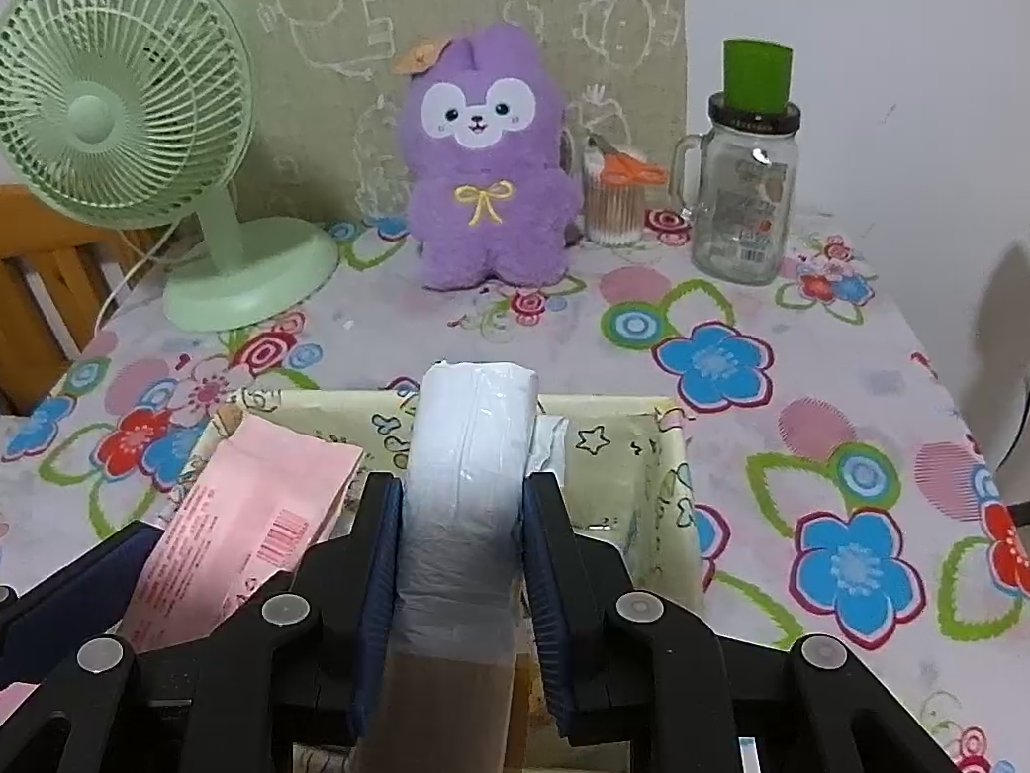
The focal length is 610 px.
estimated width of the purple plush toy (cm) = 11.9
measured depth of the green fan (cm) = 31.8
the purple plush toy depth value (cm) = 44.9
